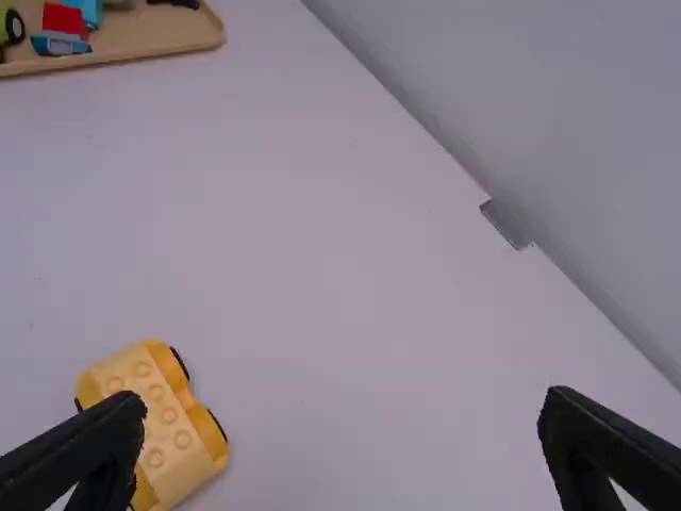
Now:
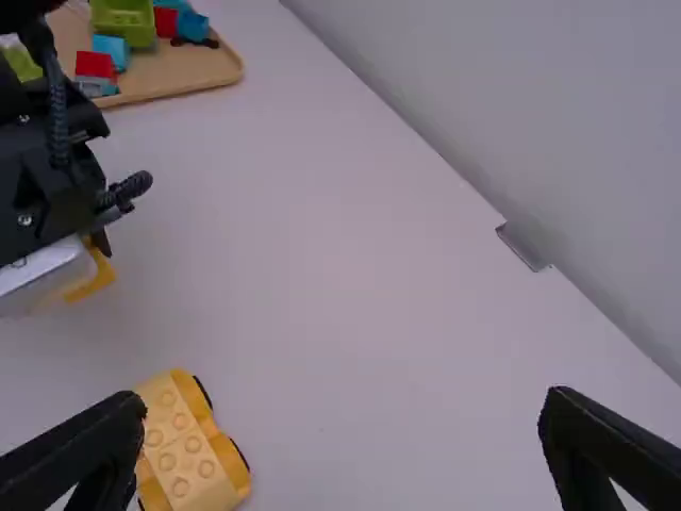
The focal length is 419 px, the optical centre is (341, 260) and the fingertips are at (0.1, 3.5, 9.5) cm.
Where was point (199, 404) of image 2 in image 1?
[176, 375]
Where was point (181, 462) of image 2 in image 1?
[157, 432]
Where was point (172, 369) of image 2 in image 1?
[148, 340]
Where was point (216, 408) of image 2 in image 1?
[195, 381]
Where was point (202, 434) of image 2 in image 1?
[179, 405]
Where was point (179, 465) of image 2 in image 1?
[155, 436]
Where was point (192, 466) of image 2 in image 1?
[168, 437]
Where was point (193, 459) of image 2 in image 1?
[169, 429]
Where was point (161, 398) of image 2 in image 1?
[136, 369]
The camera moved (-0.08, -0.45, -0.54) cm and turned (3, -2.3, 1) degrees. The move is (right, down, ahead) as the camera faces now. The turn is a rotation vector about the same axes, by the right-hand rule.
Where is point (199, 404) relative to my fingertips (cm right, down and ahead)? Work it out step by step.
Same point in image 1: (176, 375)
Lens distortion: small
With the camera's turn undone = (176, 375) rotated by (-3, 2.3, -1) degrees = (195, 400)
Parallax in x = 195 - 199 = -4 px, too small to triangulate
Depth: about 26.1 cm
Right of the camera = (x - centre x) * depth / focal length = (199 - 341) * 26.1 / 419 = -8.8 cm
Down from the camera = (y - centre y) * depth / focal length = (404 - 260) * 26.1 / 419 = 9.0 cm
Offset = (right, down, depth) - fingertips = (-8.8, 9.0, 26.1) - (0.1, 3.5, 9.5) = (-8.9, 5.5, 16.6) cm
If I closed now, would that point be between the fingertips? no
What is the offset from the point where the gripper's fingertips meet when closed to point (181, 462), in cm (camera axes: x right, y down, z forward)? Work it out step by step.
Same point in image 1: (157, 432)
Lens distortion: small
With the camera's turn undone = (157, 432) rotated by (-3, 2.3, -1) degrees = (176, 458)
Parallax in x = 176 - 181 = -5 px, too small to triangulate
Depth: about 23.5 cm
Right of the camera: about -9.1 cm
Down from the camera: about 11.5 cm
Offset = (right, down, depth) - fingertips = (-9.1, 11.5, 23.5) - (0.1, 3.5, 9.5) = (-9.2, 8.0, 14.0) cm
If I closed now, would that point be between the fingertips? no
